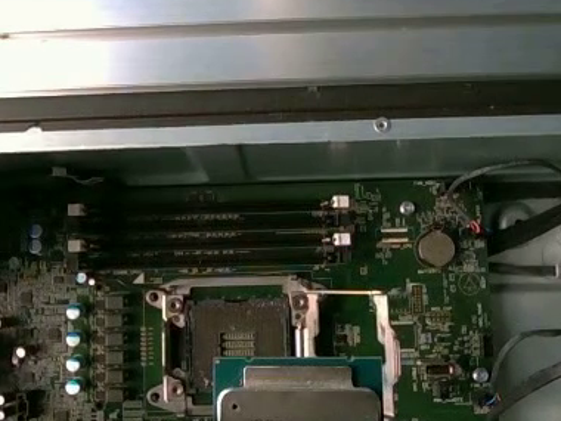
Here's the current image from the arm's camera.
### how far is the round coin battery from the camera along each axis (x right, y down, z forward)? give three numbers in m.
0.100, 0.026, 0.327

